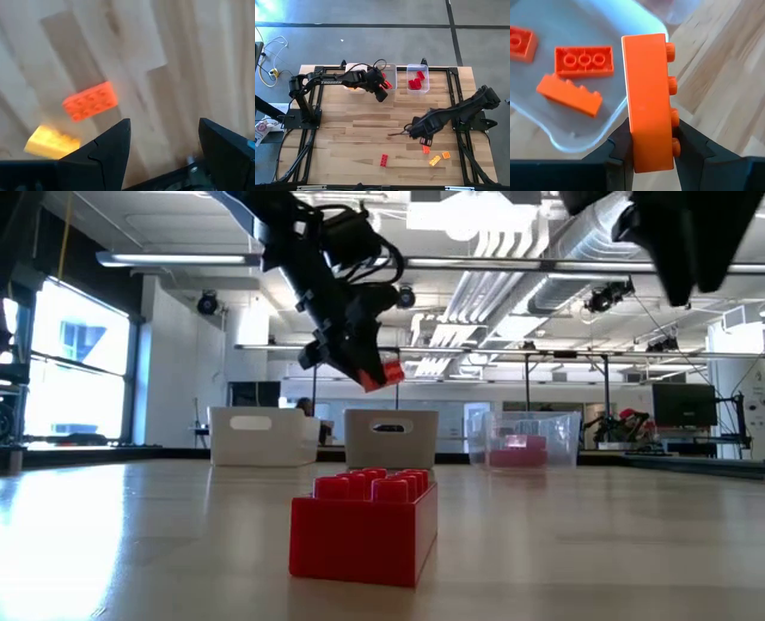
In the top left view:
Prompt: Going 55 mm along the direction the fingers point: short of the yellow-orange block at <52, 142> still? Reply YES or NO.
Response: YES.

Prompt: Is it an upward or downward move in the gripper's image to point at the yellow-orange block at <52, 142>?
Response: Down.

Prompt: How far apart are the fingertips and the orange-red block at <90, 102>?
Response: 145 mm.

